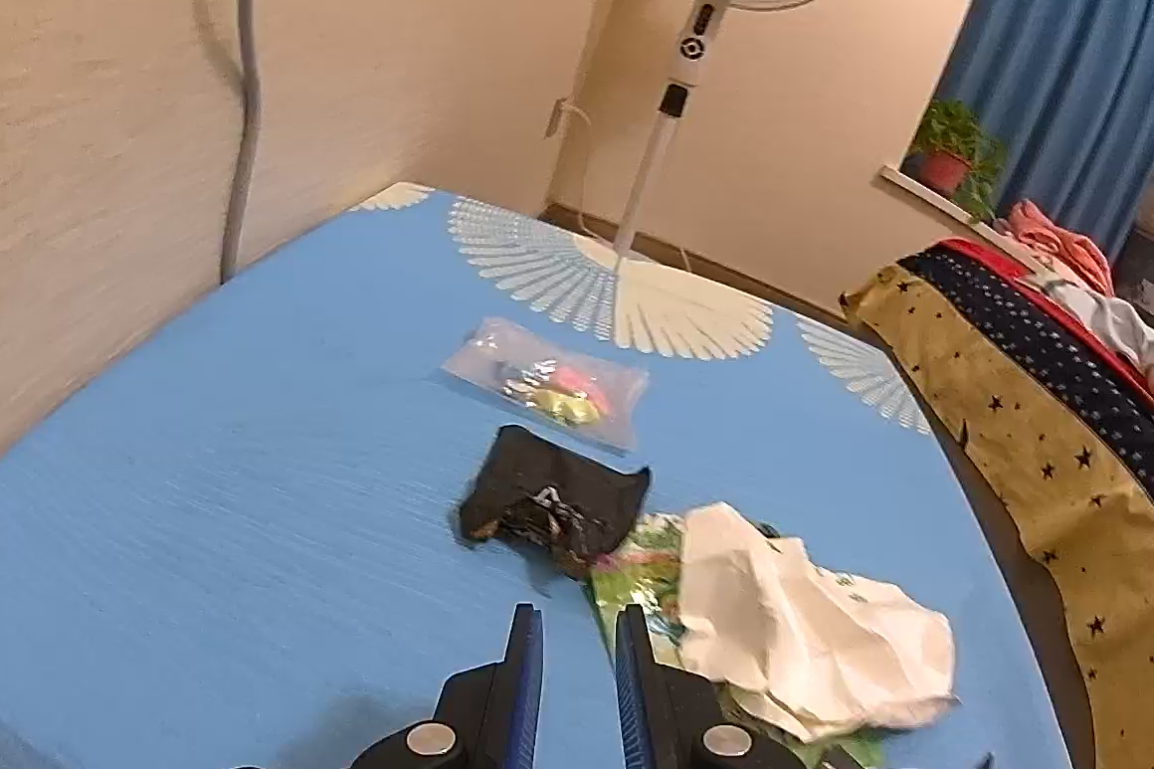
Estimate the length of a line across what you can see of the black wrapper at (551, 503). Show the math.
Physical size ≈ 6.2 cm
Opposite edges: (475, 478), (631, 531)
Size in pixels = √((631 − 475)² + (531 − 478)²) = 165 px
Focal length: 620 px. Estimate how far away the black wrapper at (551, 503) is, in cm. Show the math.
Distance from the camera = focal length × physical size ÷ size in pixels = 620 × 6.2 ÷ 165 = 23.3 cm
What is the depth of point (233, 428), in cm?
20.8
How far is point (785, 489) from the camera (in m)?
0.299
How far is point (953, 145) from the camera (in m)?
1.288
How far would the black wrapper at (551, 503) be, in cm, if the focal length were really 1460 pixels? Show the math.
Distance from the camera = focal length × physical size ÷ size in pixels = 1460 × 6.2 ÷ 165 = 54.9 cm
